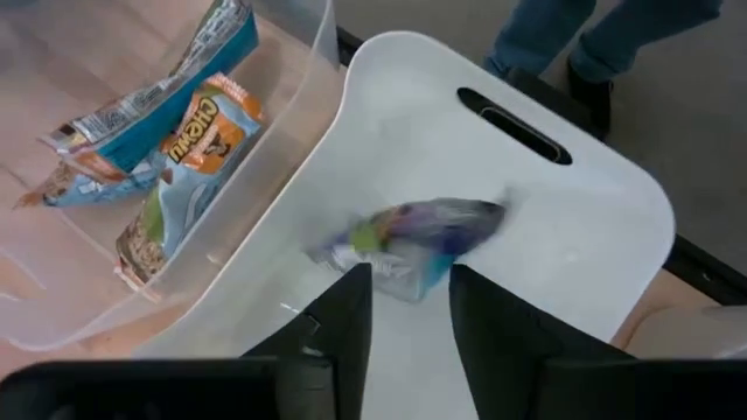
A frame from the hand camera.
Input: What lateral offset separates the blurred purple-blue bar from the gripper's fingertips?
Output: Close to 0.9 centimetres right.
